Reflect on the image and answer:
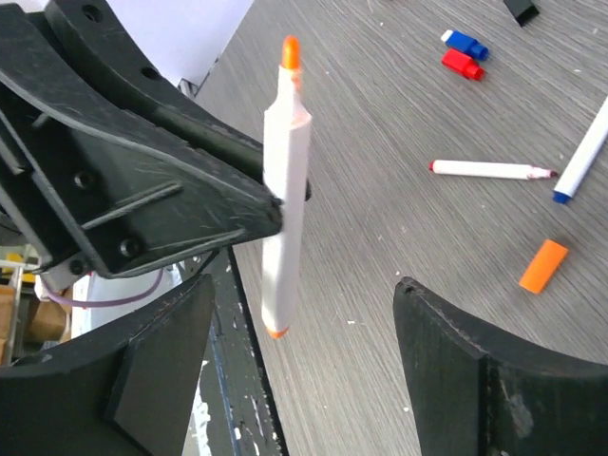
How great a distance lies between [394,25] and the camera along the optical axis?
0.37m

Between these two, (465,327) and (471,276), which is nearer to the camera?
(465,327)

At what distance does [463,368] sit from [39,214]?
0.15 m

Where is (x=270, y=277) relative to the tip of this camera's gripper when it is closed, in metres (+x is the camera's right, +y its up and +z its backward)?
(-0.010, 0.003, 0.009)

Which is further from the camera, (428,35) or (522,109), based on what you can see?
(428,35)

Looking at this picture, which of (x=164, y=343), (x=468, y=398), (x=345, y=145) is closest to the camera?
(x=468, y=398)

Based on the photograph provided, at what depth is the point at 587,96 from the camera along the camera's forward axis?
0.24m

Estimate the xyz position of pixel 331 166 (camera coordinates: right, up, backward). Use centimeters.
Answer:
(2.6, 5.9, -39.4)

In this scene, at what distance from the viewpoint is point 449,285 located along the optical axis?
274 millimetres

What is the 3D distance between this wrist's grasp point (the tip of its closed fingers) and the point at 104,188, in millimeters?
80

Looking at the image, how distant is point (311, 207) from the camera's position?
1.322 ft

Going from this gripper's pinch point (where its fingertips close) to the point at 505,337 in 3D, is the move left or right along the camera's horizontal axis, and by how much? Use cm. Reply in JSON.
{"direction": "right", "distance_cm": 4.4}

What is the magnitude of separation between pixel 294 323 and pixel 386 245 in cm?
12.0

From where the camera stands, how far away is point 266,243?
135 mm

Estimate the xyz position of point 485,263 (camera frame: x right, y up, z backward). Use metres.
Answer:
(0.116, -0.023, -0.259)

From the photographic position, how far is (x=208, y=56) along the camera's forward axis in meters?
0.74

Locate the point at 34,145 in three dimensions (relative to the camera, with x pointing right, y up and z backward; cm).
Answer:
(-9.2, 2.8, -14.0)

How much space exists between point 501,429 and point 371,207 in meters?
0.28

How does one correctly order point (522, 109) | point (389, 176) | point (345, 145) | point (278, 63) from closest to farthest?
point (522, 109)
point (389, 176)
point (345, 145)
point (278, 63)

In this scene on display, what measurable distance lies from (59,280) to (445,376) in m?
0.14

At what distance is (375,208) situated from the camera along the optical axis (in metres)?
0.34

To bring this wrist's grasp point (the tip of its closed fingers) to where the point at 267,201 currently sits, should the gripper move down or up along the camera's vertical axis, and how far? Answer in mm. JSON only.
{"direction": "up", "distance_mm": 28}

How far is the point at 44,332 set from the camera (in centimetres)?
396.1

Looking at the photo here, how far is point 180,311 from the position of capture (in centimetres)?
11.3

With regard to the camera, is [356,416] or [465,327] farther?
[356,416]

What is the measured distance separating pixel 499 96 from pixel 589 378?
0.28m

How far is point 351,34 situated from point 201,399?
1.392ft
